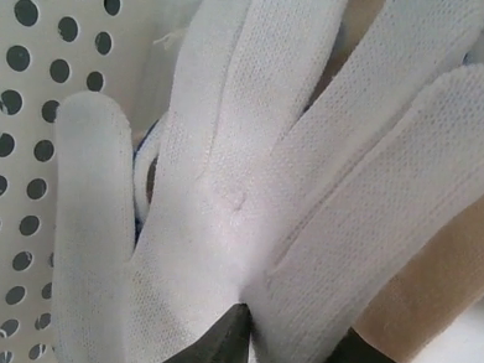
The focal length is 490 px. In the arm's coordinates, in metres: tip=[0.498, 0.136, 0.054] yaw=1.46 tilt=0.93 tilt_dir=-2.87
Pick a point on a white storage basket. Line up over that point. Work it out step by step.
White storage basket: pixel (15, 29)
Where the gripper would land: (282, 314)
Error right in the picture ≈ -0.085 m
Error up in the picture ≈ 0.092 m
Picture right, in the arm's axes = (cos(yaw), sin(yaw)) = (cos(1.46), sin(1.46)) = (0.111, 0.994)
Picture up, in the arm's axes = (-sin(yaw), cos(yaw)) = (-0.994, 0.111)
Move = error right × picture right + error up × picture up = -0.085 × (0.111, 0.994) + 0.092 × (-0.994, 0.111) = (-0.101, -0.074) m
Goal = tip + move = (0.498, 0.136) + (-0.101, -0.074) = (0.397, 0.062) m
Distance to move = √((-0.101)² + (-0.074)²) = 0.125 m
Already lined up (within 0.02 m)? 0.125 ≥ 0.02, so no
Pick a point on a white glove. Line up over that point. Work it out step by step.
White glove: pixel (287, 211)
Where the gripper would land: (282, 314)
Error right in the picture ≈ 0.010 m
Error up in the picture ≈ 0.030 m
Picture right, in the arm's axes = (cos(yaw), sin(yaw)) = (cos(1.46), sin(1.46)) = (0.111, 0.994)
Picture up, in the arm's axes = (-sin(yaw), cos(yaw)) = (-0.994, 0.111)
Move = error right × picture right + error up × picture up = 0.010 × (0.111, 0.994) + 0.030 × (-0.994, 0.111) = (-0.029, 0.013) m
Goal = tip + move = (0.498, 0.136) + (-0.029, 0.013) = (0.469, 0.149) m
Distance to move = √((-0.029)² + 0.013²) = 0.032 m
Already lined up (within 0.02 m)? 0.032 ≥ 0.02, so no
